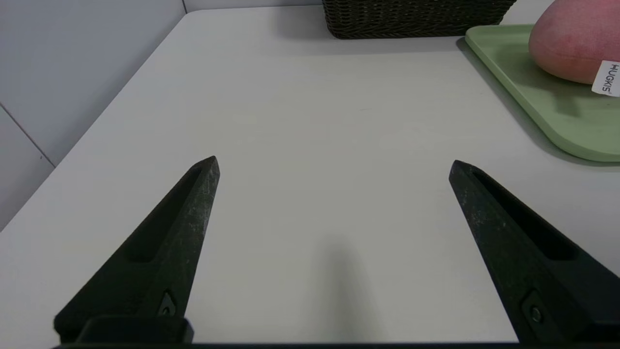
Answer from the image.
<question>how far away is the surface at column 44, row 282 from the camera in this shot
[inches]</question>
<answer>7.5</answer>
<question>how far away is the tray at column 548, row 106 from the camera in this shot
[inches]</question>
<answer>11.8</answer>
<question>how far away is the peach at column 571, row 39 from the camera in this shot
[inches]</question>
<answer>11.2</answer>
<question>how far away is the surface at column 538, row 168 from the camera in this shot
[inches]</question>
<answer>9.6</answer>
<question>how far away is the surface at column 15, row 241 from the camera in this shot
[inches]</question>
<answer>8.4</answer>
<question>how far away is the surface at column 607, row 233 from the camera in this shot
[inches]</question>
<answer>7.9</answer>
